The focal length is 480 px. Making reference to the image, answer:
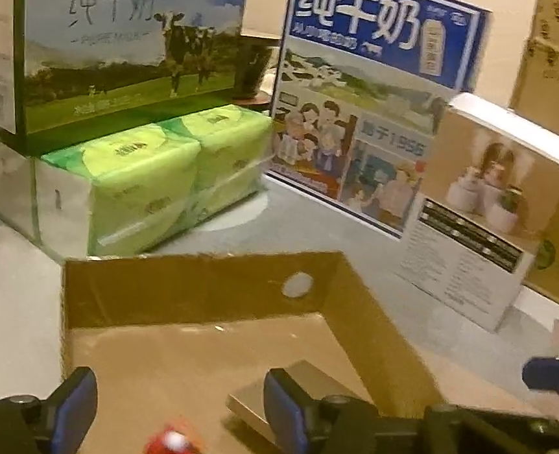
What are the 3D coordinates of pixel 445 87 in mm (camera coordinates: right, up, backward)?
(176, 143, -467)

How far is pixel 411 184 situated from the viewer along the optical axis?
20.79 inches

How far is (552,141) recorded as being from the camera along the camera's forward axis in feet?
1.29

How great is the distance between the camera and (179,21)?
1.368 ft

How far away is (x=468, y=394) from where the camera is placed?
1.180 feet

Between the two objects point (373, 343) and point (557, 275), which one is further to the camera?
point (557, 275)

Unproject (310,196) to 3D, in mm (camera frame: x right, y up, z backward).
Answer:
(38, 37, -596)

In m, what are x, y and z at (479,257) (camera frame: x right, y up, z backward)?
(0.190, -0.026, -0.428)

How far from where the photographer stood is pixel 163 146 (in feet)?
1.33

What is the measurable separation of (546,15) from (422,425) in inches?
19.94

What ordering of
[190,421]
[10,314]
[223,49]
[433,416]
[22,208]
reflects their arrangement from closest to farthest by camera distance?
[433,416], [190,421], [10,314], [22,208], [223,49]

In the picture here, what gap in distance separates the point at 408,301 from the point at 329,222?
0.463 ft

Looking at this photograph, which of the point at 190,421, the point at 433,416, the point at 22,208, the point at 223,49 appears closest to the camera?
the point at 433,416

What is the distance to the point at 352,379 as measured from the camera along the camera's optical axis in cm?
34.2

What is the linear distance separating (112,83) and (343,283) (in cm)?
25.2

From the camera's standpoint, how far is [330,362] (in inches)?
13.93

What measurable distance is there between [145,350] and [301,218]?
0.886 ft

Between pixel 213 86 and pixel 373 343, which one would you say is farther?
pixel 213 86

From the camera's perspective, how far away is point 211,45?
0.47 meters

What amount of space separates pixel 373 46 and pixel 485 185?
193mm

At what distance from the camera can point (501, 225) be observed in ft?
1.33

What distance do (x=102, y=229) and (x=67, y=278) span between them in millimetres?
70

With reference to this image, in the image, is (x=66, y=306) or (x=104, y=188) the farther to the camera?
(x=104, y=188)
